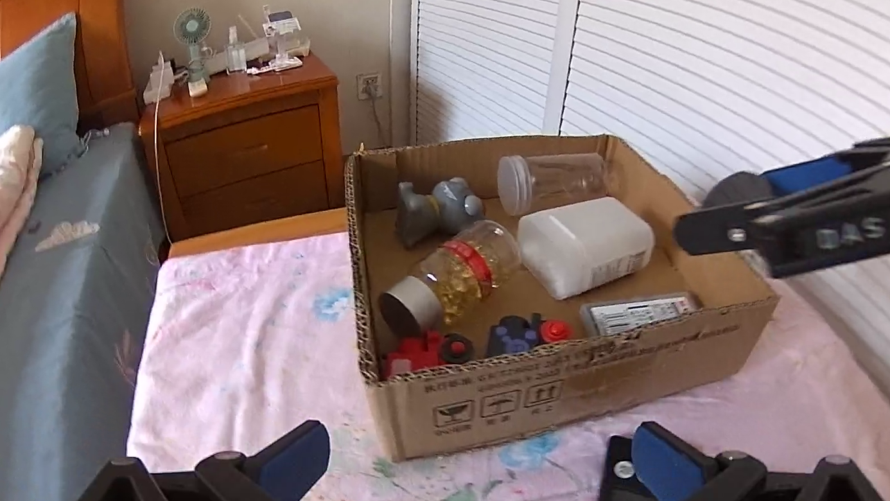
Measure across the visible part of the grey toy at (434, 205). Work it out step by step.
Physical size ≈ 6.3 cm
Endpoints: (397, 217), (473, 193)
Size in the image = √((473 − 397)² + (217 − 193)²) = 80 px
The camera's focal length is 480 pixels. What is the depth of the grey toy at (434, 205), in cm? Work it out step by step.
Distance = focal length × physical size / size in the image = 480 × 6.3 / 80 = 37.8 cm
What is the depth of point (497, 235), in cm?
31.3
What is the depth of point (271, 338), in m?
0.319
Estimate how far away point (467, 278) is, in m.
0.291
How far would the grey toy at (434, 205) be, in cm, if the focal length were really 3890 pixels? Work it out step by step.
Distance = focal length × physical size / size in the image = 3890 × 6.3 / 80 = 306.3 cm
